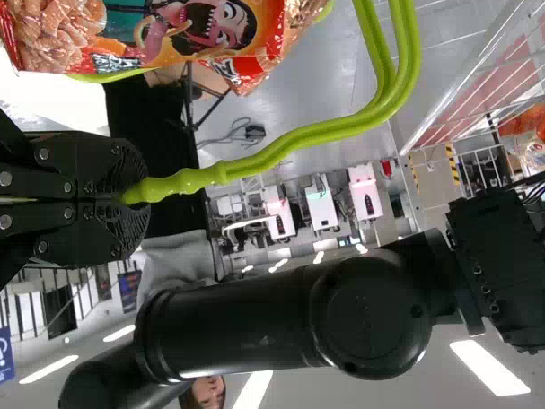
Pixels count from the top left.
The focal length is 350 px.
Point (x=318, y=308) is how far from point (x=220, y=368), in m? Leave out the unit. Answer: 0.094
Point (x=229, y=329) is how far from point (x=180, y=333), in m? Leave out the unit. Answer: 0.041
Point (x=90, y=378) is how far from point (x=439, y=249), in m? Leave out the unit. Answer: 0.317
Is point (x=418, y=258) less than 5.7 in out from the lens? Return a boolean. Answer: false
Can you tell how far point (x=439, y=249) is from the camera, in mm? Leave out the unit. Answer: 242
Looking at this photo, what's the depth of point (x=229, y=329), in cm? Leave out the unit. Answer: 25.5
